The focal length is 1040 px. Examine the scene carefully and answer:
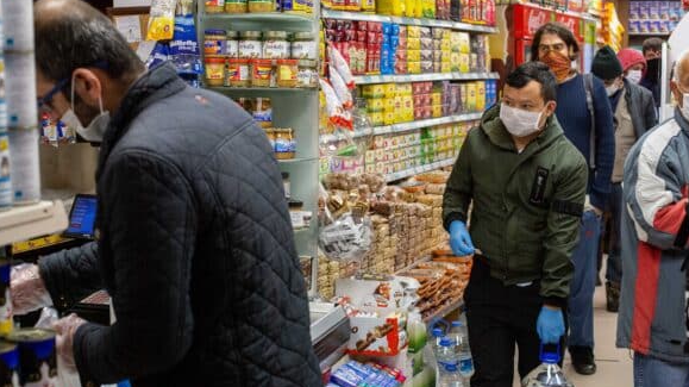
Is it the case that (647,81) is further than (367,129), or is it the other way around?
(647,81)

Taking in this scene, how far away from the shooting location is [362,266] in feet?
17.5

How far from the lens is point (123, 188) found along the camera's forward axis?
2070 mm

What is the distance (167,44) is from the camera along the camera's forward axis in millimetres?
4211

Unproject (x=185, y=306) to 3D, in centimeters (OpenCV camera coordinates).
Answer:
(-33, 23, 212)

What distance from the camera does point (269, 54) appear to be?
444 cm

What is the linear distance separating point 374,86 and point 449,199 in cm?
182

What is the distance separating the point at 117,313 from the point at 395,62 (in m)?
4.47

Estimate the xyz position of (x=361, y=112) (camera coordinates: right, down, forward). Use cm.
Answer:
(9, -43, 552)

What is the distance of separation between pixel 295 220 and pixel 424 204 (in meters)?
1.87

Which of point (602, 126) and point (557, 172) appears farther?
point (602, 126)

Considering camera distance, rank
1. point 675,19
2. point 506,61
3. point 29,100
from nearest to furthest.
point 29,100
point 506,61
point 675,19

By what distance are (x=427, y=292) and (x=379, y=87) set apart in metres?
1.28

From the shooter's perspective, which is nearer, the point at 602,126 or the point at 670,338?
the point at 670,338

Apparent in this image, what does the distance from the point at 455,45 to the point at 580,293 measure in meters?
2.17

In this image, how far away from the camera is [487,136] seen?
4266 mm

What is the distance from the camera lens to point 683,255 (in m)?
3.81

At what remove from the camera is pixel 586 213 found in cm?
603

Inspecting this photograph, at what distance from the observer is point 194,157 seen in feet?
6.97

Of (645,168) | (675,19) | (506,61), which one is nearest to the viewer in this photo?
(645,168)

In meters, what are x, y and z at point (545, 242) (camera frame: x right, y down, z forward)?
(0.79, 0.19, 4.08)

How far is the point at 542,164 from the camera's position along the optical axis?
411 centimetres

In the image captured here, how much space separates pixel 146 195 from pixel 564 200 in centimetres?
237
